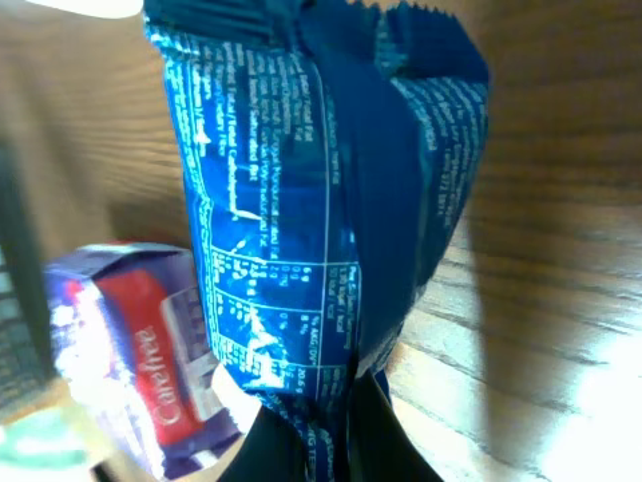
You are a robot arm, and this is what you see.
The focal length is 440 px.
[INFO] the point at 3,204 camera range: 49.7 centimeters
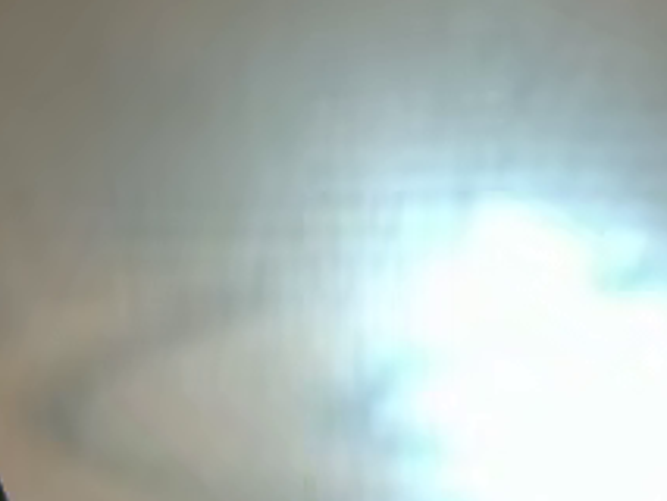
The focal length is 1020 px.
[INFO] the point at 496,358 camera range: 29.9 centimeters
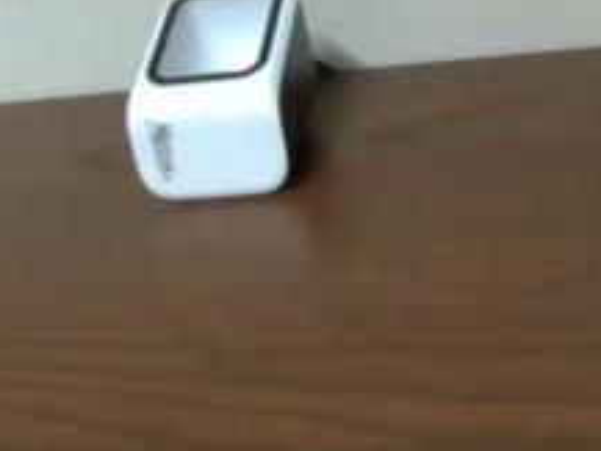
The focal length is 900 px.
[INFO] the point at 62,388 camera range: 40.3 centimeters
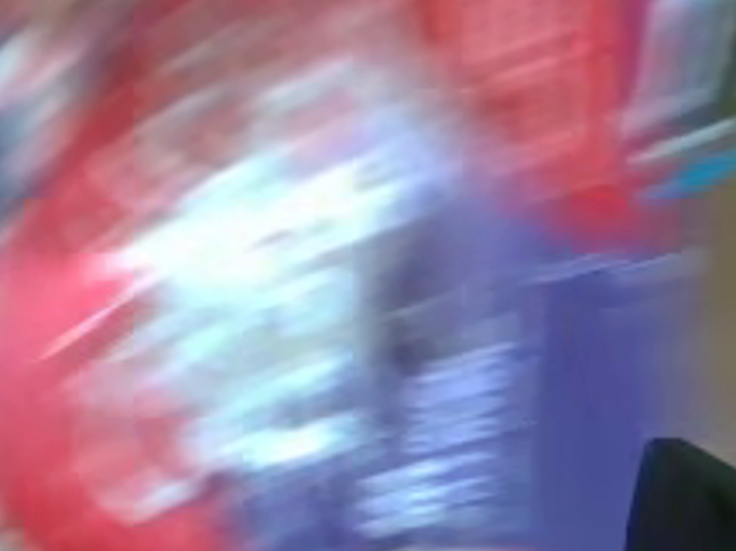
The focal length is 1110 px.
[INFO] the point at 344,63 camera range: 16.9 centimeters
